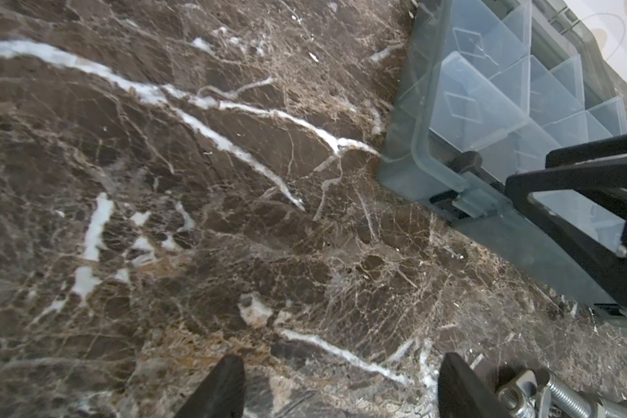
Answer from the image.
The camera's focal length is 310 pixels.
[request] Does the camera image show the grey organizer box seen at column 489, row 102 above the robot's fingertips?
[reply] yes
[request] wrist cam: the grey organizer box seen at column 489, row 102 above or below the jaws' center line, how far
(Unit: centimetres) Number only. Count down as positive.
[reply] -4.8
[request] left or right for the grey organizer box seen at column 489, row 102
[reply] right
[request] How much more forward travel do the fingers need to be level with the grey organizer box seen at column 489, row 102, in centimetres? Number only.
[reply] 14.2
